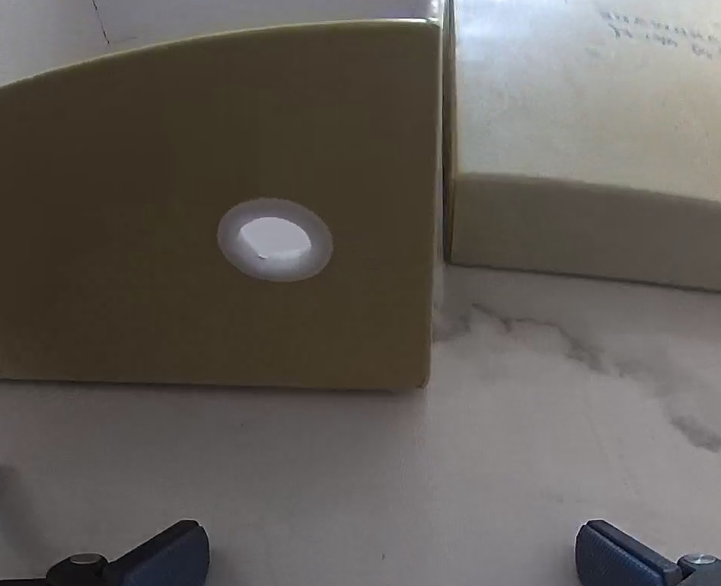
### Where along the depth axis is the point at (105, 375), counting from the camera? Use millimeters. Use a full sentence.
The point at (105, 375) sits 180 millimeters from the camera.

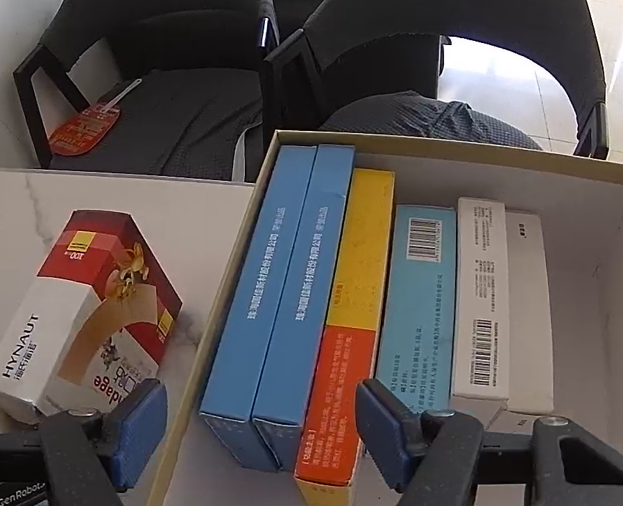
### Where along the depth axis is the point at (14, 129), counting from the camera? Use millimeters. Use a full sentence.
The point at (14, 129) sits 899 millimeters from the camera.

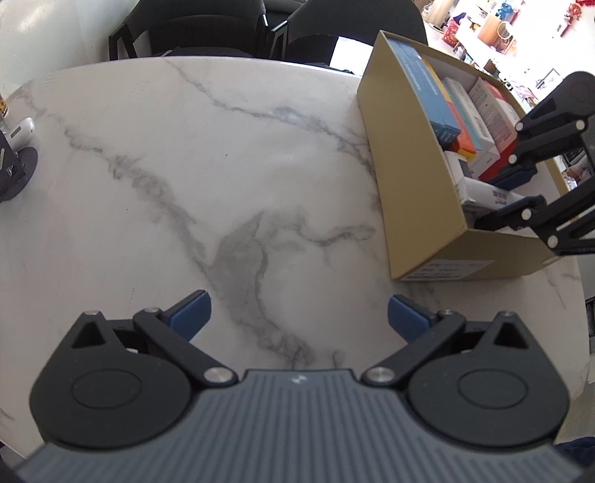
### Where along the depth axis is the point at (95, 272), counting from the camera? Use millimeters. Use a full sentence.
The point at (95, 272) sits 204 millimeters from the camera.

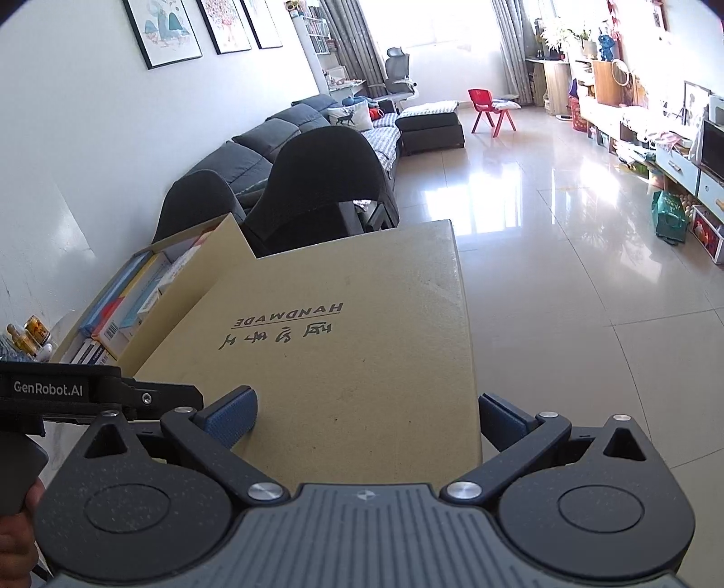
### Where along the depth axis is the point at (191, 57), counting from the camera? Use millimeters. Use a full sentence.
The point at (191, 57) sits 1324 millimeters from the camera.

